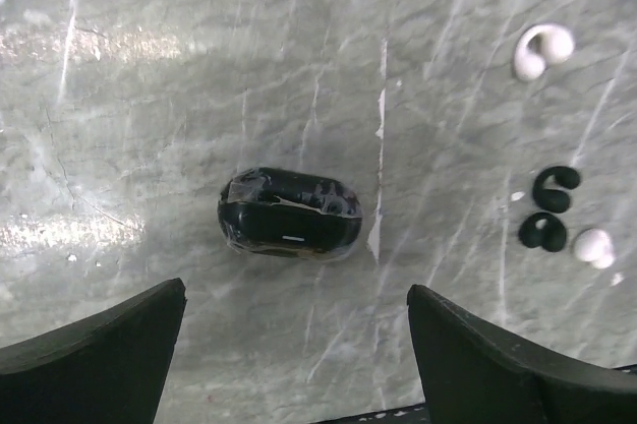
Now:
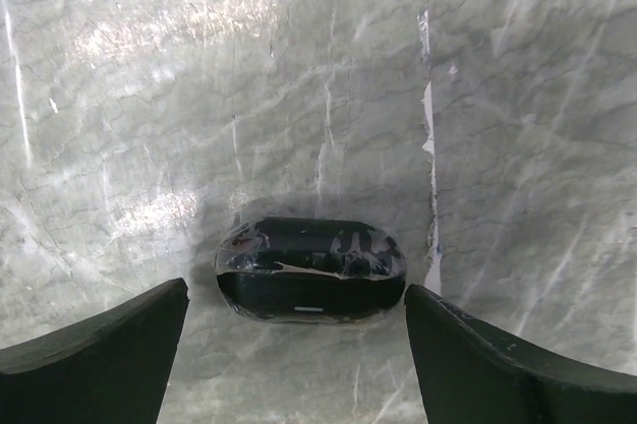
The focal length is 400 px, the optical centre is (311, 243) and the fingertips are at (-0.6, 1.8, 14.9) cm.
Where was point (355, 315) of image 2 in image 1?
[326, 247]
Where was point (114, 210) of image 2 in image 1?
[130, 151]
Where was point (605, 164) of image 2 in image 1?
[485, 161]
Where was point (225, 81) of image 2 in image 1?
[244, 62]
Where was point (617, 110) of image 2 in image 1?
[492, 127]
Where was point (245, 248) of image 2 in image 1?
[252, 184]
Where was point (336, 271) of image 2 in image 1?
[318, 207]
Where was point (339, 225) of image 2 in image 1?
[319, 177]
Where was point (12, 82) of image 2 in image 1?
[65, 28]
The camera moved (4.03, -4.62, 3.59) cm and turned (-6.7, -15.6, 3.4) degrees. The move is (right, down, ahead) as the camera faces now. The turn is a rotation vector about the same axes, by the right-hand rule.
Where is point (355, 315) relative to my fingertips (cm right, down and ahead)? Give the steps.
In image 1: (326, 247)
Lens distortion: small
Corrected for the turn = (326, 247) rotated by (6.7, 15.6, -3.4) degrees = (438, 194)
Parallax in y = 194 − 315 = -121 px
Pixels from centre = 194 − 243 = -49 px
Depth = (focal length × move down − pixels from centre × move ahead) / parallax = (400 × (-4.62) − (-49) × 3.59) / (-121) = (-1848 − (-175.91)) / (-121) = -1672.09 / (-121) = 13.8 cm
Right of the camera = (x − centre x) × depth / focal length = (355 − 311) × 13.8 / 400 = 1.5 cm
Down from the camera = (y − centre y) × depth / focal length = (315 − 243) × 13.8 / 400 = 2.5 cm
From the fingertips = (right, down, depth) − fingertips = (1.5, 2.5, 13.8) − (-0.6, 1.8, 14.9) = (2.1, 0.7, -1.1) cm
Would the fingertips close on that exact spot? maybe
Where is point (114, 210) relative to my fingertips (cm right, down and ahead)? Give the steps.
In image 1: (130, 151)
Lens distortion: small
Corrected for the turn = (130, 151) rotated by (6.7, 15.6, -3.4) degrees = (240, 117)
Parallax in x = 240 − 114 = 126 px
Pixels from centre = 240 − 311 = -71 px
Depth = (focal length × move right − pixels from centre × move ahead) / parallax = (400 × 4.03 − (-71) × 3.59) / 126 = (1612 − (-254.89)) / 126 = 1866.89 / 126 = 14.8 cm
Right of the camera = (x − centre x) × depth / focal length = (114 − 311) × 14.8 / 400 = -7.3 cm
Down from the camera = (y − centre y) × depth / focal length = (210 − 243) × 14.8 / 400 = -1.2 cm
From the fingertips = (right, down, depth) − fingertips = (-7.3, -1.2, 14.8) − (-0.6, 1.8, 14.9) = (-6.7, -3.0, -0.1) cm
Would the fingertips close on that exact spot? no
